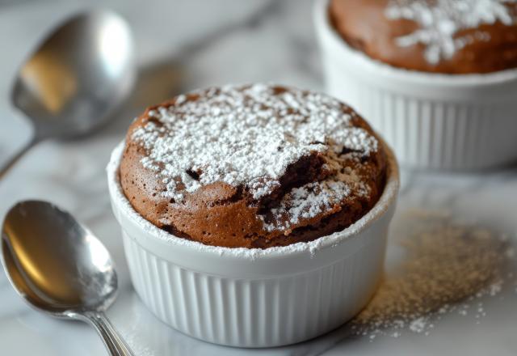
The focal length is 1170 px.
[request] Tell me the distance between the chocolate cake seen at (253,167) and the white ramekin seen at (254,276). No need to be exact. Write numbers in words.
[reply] Three centimetres.
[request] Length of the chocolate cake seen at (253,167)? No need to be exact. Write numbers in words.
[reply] Eight centimetres.
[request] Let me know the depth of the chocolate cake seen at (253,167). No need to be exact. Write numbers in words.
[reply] Thirty-six centimetres.
